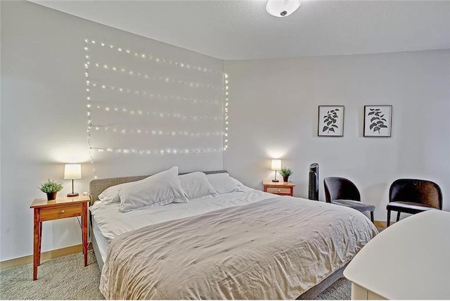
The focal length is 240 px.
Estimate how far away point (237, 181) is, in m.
3.62
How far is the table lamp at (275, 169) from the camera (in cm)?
394.9
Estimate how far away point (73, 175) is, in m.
2.62
